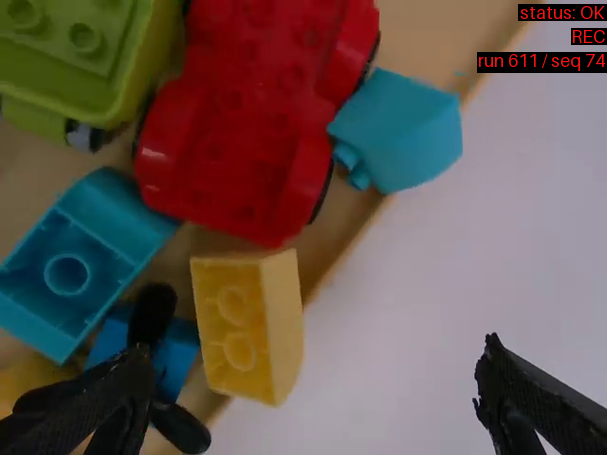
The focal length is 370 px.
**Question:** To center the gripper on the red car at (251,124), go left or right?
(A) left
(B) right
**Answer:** (A) left

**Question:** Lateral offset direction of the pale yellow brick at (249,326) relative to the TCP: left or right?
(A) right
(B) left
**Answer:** (B) left

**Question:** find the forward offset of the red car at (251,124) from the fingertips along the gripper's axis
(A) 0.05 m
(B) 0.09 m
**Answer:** (A) 0.05 m

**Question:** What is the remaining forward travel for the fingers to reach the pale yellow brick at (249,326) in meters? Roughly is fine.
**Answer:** 0.02 m

